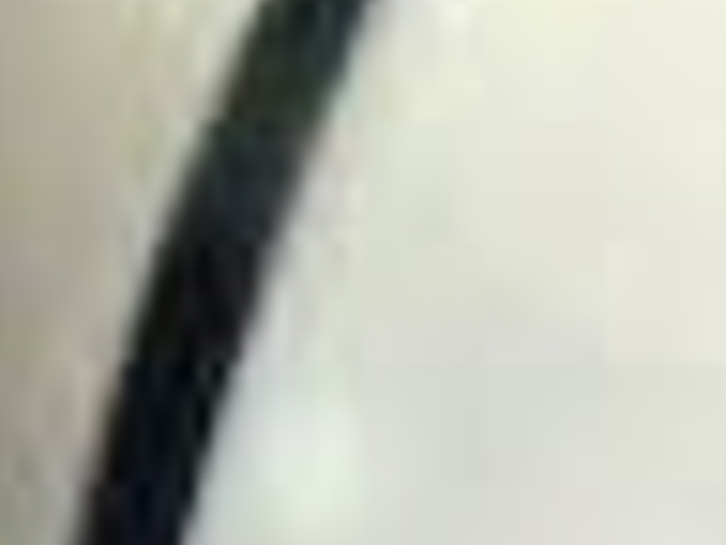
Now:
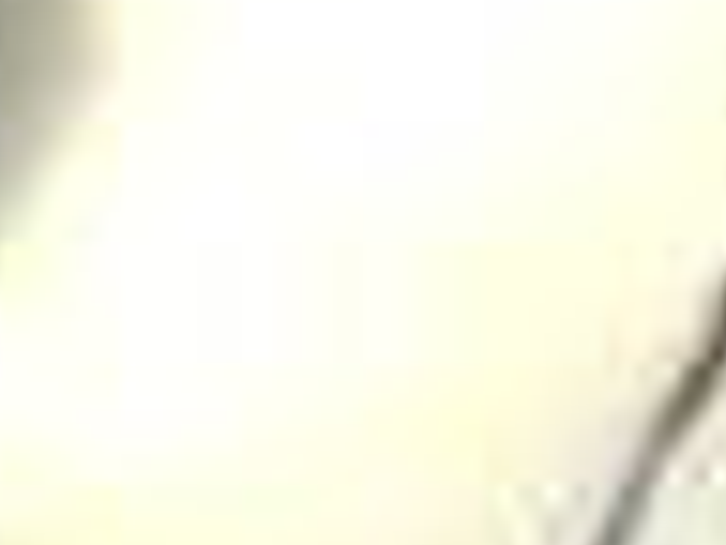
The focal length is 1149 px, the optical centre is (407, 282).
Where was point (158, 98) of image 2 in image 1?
out of view
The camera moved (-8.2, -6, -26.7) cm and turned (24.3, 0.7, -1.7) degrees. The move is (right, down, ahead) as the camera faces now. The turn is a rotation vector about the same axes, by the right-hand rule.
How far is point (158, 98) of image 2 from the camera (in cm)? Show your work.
In image 1: out of view, so can't triangulate
Estimated depth ≈ 34.2 cm
